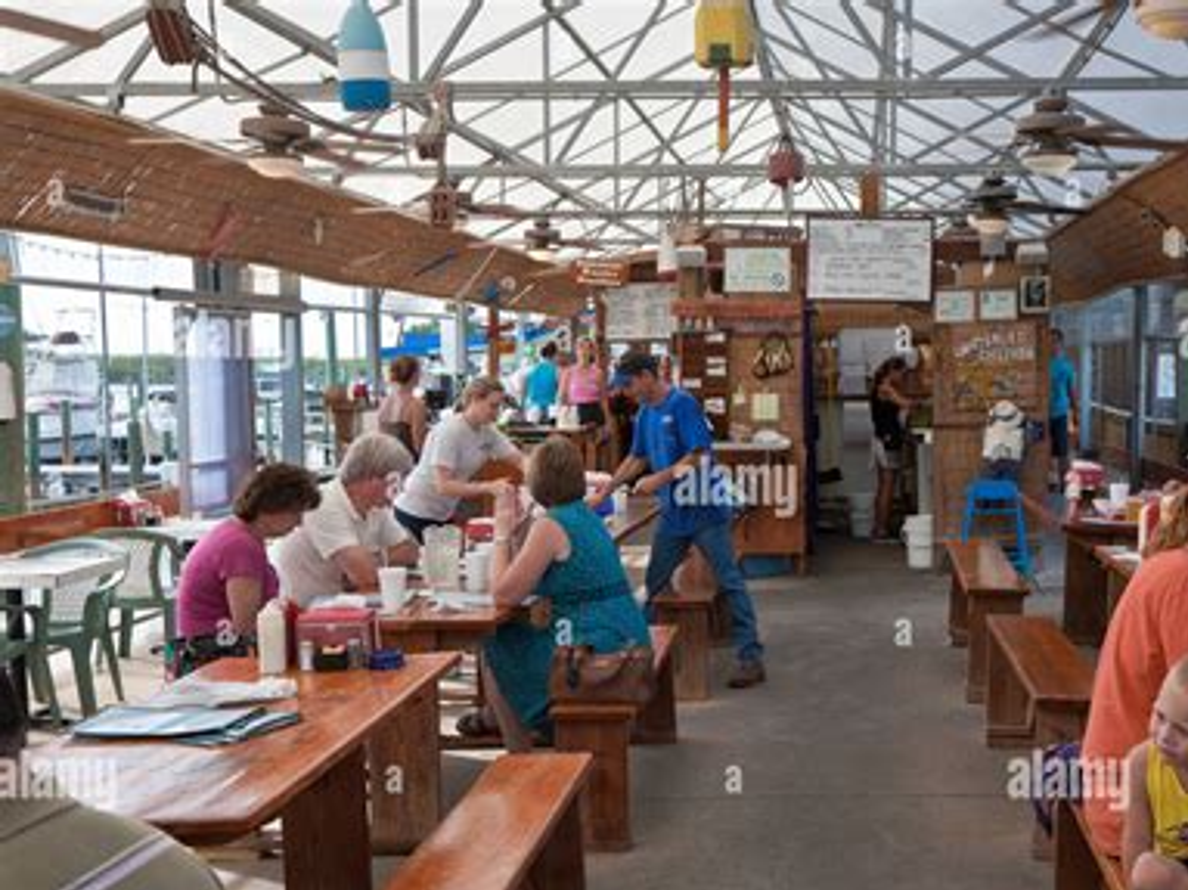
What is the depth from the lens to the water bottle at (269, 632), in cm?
441.8
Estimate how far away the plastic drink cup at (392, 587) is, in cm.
536.7
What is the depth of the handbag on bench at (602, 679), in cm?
545.3
